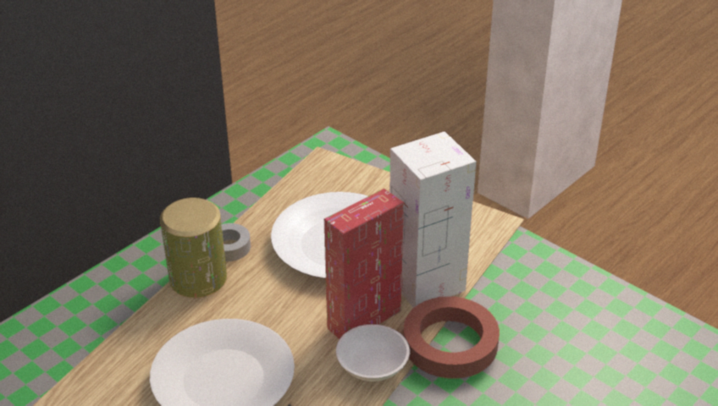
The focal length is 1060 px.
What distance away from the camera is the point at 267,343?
4.136 ft

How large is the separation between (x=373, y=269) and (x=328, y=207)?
0.809ft

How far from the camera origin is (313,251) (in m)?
1.41

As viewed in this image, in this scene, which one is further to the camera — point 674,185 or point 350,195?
point 674,185

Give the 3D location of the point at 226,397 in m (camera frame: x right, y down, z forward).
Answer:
(-0.151, 0.222, 1.208)

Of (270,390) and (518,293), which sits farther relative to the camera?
(518,293)

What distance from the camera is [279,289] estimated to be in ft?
4.45

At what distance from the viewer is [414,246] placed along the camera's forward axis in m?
1.27

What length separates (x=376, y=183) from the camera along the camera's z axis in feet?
5.02

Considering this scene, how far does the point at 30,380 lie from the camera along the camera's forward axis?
4.064ft

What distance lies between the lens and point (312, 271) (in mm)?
1353

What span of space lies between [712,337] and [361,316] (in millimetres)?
430

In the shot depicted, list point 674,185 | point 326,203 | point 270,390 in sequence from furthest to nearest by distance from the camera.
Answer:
point 674,185 > point 326,203 > point 270,390

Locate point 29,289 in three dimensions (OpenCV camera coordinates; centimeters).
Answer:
(-52.7, 13.9, 169.1)

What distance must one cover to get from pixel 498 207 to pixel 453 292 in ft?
4.66

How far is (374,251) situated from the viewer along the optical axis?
1.22m

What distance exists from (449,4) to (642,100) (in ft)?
2.65
